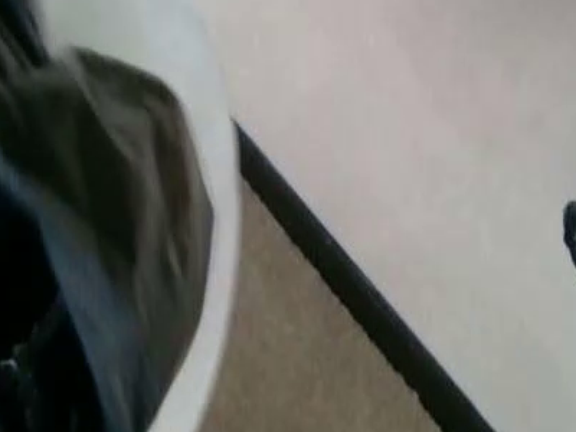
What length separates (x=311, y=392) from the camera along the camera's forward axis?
0.491 meters

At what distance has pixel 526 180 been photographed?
0.310m

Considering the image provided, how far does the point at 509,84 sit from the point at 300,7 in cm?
20.2

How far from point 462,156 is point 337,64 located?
131 mm

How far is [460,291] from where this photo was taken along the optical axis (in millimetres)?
398

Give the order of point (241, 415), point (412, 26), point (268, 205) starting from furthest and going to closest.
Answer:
point (268, 205), point (241, 415), point (412, 26)

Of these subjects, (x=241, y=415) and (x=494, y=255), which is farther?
(x=241, y=415)

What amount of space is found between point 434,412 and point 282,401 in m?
0.158

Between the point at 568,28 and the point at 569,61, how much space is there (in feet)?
0.047

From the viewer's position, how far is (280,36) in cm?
46.4

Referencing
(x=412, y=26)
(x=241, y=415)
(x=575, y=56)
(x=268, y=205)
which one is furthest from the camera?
(x=268, y=205)

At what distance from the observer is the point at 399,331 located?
0.485 meters

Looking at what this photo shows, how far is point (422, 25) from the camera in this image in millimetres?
334

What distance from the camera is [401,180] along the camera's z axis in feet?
1.339

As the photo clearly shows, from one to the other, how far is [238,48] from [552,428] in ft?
1.348

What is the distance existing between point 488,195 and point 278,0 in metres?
0.237

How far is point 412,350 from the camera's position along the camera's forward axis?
0.481 metres

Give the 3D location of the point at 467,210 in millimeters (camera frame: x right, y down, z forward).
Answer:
(140, -3, 361)

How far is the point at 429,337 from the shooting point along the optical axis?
1.482 feet

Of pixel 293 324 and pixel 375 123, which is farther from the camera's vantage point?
pixel 293 324

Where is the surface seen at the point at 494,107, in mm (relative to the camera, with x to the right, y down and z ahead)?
(140, -55, 310)

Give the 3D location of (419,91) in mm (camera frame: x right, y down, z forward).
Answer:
(102, -72, 356)

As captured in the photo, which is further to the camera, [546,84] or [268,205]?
[268,205]
